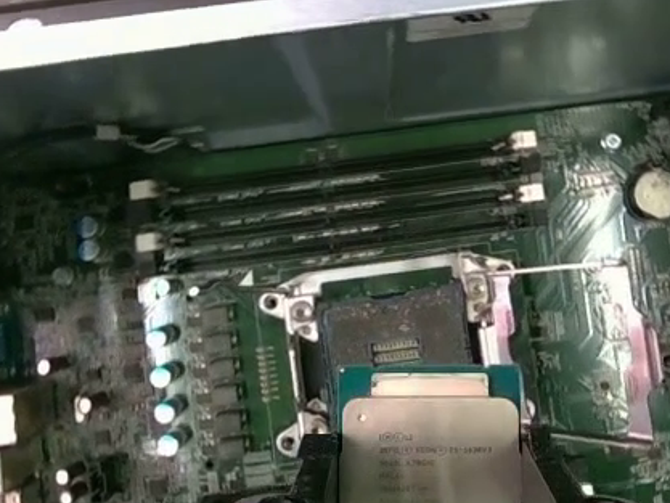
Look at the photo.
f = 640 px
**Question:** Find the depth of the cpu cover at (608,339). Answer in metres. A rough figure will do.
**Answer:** About 0.25 m.

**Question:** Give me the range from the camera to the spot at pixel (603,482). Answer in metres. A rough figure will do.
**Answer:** About 0.25 m.

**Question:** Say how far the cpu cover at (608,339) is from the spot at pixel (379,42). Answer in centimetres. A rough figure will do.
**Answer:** About 17 cm.

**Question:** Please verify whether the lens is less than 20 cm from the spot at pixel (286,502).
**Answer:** Yes.

